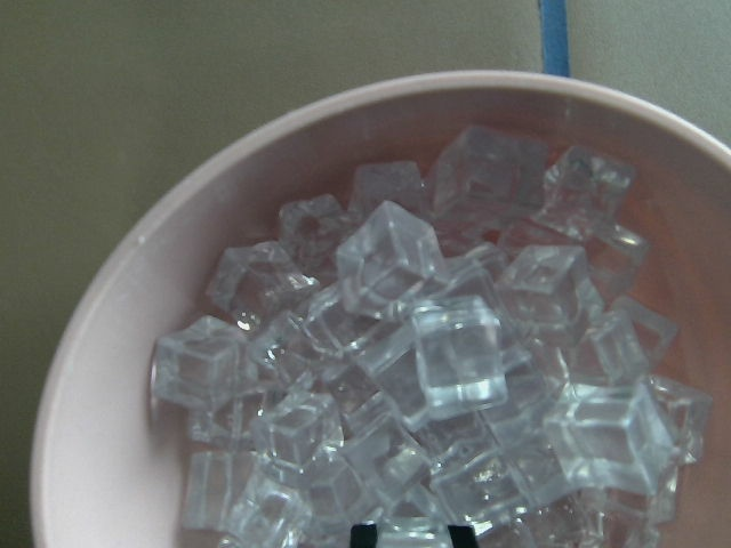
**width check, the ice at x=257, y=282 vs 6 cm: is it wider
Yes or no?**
No.

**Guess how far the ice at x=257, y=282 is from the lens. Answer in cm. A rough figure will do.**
It's 16 cm away.

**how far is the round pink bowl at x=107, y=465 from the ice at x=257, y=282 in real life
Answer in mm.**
About 64 mm.

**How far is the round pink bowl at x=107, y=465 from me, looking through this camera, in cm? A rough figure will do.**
Close to 14 cm.

